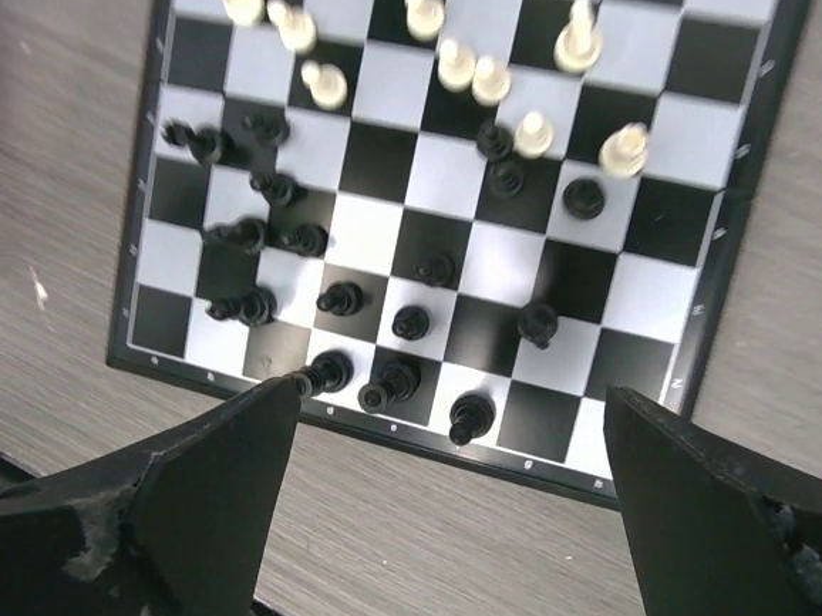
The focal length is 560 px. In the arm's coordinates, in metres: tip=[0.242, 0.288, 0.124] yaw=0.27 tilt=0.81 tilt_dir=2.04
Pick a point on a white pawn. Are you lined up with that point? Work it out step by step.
White pawn: pixel (327, 83)
Where the gripper would land if lowered vertically: (495, 354)
Gap right in the picture ≈ -0.071 m
Gap up in the picture ≈ 0.116 m
Picture right, in the arm's axes = (cos(yaw), sin(yaw)) = (cos(0.27), sin(0.27)) = (0.964, 0.267)
Picture up, in the arm's axes = (-sin(yaw), cos(yaw)) = (-0.267, 0.964)
Move = gap right × picture right + gap up × picture up = -0.071 × (0.964, 0.267) + 0.116 × (-0.267, 0.964) = (-0.099, 0.093) m
New position = tip + move = (0.242, 0.288) + (-0.099, 0.093) = (0.143, 0.381) m
Distance to move = √((-0.099)² + 0.093²) = 0.136 m
Lined up (within 0.02 m)? 0.136 ≥ 0.02, so no
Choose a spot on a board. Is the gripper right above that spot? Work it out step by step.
Board: pixel (693, 66)
Where the gripper would land if lowered vertically: (495, 354)
Gap right in the picture ≈ 0.078 m
Gap up in the picture ≈ 0.116 m
Picture right, in the arm's axes = (cos(yaw), sin(yaw)) = (cos(0.27), sin(0.27)) = (0.964, 0.267)
Picture up, in the arm's axes = (-sin(yaw), cos(yaw)) = (-0.267, 0.964)
Move = gap right × picture right + gap up × picture up = 0.078 × (0.964, 0.267) + 0.116 × (-0.267, 0.964) = (0.044, 0.133) m
New position = tip + move = (0.242, 0.288) + (0.044, 0.133) = (0.286, 0.421) m
Distance to move = √(0.044² + 0.133²) = 0.140 m
Lined up (within 0.02 m)? 0.140 ≥ 0.02, so no
